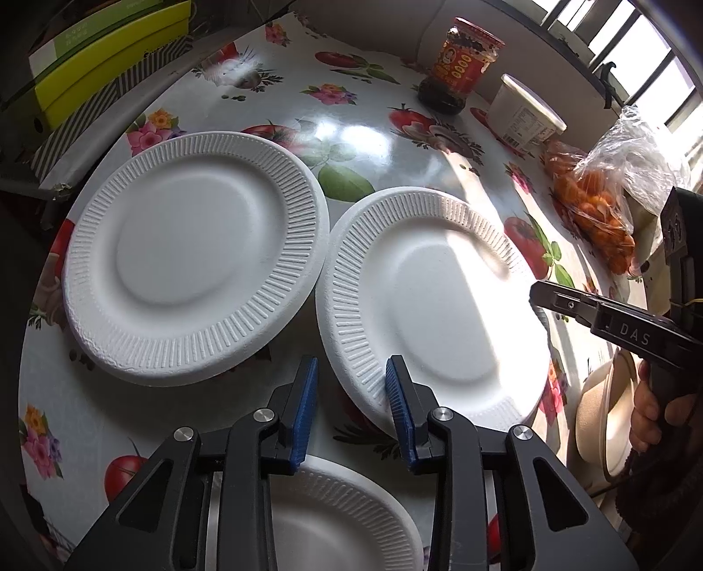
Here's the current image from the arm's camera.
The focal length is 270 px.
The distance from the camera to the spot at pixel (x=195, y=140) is 152 mm.
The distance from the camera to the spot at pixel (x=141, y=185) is 135 mm.
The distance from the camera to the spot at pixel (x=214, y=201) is 148 mm.
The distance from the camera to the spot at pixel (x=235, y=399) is 119 mm.
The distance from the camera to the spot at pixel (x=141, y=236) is 127 mm.
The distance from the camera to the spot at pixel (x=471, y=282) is 175 mm.
